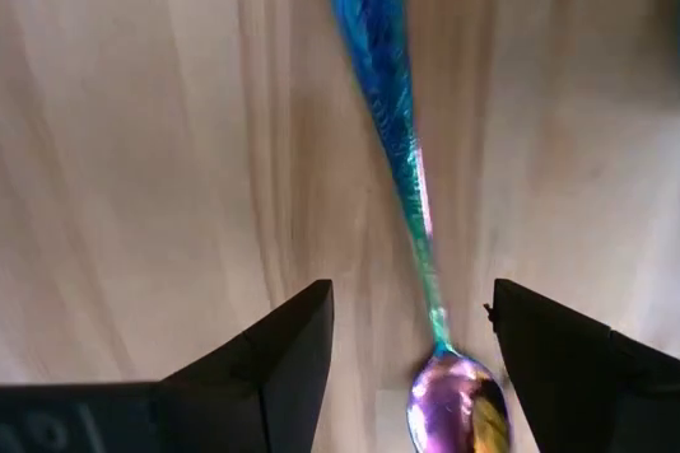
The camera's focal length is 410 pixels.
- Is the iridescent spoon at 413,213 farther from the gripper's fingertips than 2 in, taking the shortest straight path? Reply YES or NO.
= NO
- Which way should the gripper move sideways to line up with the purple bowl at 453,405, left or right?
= right
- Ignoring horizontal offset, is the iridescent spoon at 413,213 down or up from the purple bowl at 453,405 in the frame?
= up
